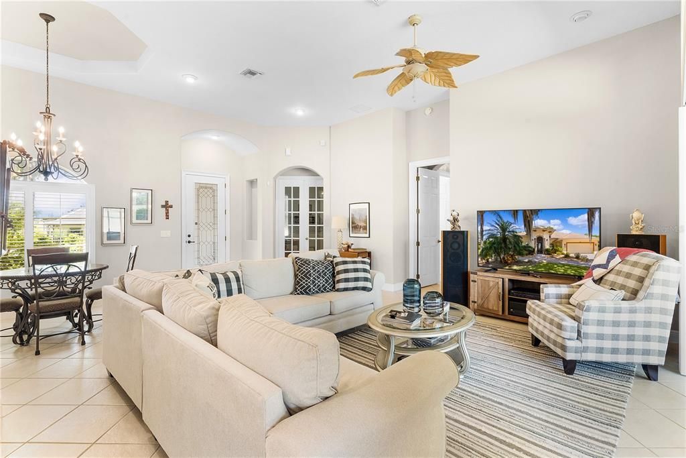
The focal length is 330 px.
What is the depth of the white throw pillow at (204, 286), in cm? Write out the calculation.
Edges: (190, 276), (217, 296)
Physical size ≈ 25.3 cm
Size in the image = sqrt((217 - 190)^2 + (296 - 276)^2) = 34 px
Depth = focal length * physical size / size in the image = 330 * 25.3 / 34 = 245.6 cm
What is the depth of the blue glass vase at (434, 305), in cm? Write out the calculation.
Edges: (433, 290), (433, 316)
Physical size ≈ 21.7 cm
Size in the image = 316 - 290 = 26 px
Depth = focal length * physical size / size in the image = 330 * 21.7 / 26 = 275.4 cm
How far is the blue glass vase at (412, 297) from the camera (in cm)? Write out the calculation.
Edges: (411, 278), (411, 312)
Physical size ≈ 29.1 cm
Size in the image = 312 - 278 = 34 px
Depth = focal length * physical size / size in the image = 330 * 29.1 / 34 = 282.4 cm
